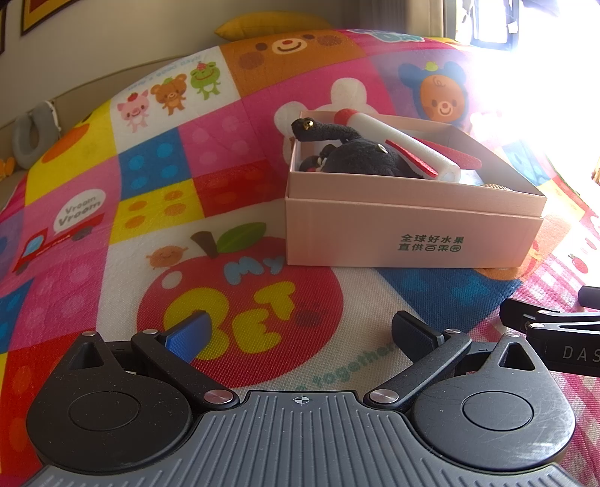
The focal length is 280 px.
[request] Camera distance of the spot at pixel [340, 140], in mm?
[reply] Roughly 209 millimeters.
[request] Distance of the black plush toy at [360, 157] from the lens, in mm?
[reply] 182 millimeters, roughly.
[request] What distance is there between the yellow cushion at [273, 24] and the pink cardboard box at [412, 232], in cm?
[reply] Estimated: 91.0 centimeters.
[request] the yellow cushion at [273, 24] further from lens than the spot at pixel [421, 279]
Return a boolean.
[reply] True
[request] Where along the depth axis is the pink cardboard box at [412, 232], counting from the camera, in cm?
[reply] That's 16.9 centimeters.
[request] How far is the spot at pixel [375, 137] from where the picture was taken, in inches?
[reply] Roughly 8.9 inches.
